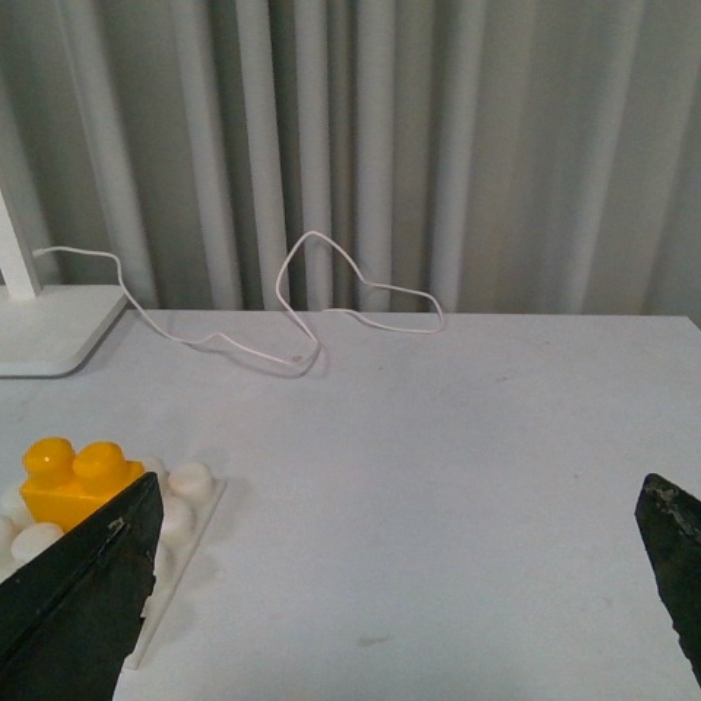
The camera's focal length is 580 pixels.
Operator: How far should you strafe to line up with the yellow block in meters? Use signs: + is left.
Robot: 0.152
Operator: Along the line the hand is pointing, how far ahead of the fingertips does the yellow block lie in meters?
Robot: 0.154
